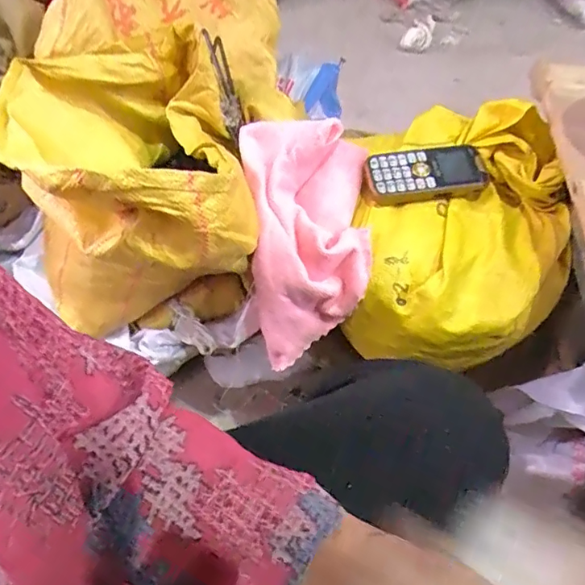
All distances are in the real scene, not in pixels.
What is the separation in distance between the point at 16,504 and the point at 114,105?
38.1cm

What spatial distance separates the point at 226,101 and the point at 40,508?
43.8cm

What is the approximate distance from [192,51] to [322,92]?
0.323 metres

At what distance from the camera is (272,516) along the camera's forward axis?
0.266 m

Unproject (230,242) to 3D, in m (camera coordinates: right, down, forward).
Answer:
(-0.047, -0.038, 0.375)

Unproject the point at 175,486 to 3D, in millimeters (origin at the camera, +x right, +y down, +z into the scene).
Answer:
(-68, 113, 288)

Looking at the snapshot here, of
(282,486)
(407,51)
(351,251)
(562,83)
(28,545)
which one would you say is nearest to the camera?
(28,545)

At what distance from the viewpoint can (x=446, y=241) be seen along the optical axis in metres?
0.496

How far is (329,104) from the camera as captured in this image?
779mm

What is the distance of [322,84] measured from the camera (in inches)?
29.97

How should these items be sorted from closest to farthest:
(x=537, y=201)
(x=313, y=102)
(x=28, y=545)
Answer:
1. (x=28, y=545)
2. (x=537, y=201)
3. (x=313, y=102)

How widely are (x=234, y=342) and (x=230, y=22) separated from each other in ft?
1.342

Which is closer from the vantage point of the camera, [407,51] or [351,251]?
[351,251]

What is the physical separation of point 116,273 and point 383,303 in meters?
0.277

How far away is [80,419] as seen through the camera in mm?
279

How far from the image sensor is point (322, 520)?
260 mm

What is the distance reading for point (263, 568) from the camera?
258mm

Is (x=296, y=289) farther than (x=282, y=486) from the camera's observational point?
Yes

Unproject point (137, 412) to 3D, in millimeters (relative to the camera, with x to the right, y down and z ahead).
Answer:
(-92, 71, 294)

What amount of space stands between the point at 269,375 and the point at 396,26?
143.7 cm

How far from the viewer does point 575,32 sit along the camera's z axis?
1.904m

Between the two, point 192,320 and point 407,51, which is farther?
point 407,51

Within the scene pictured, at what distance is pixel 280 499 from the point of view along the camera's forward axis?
0.274 metres
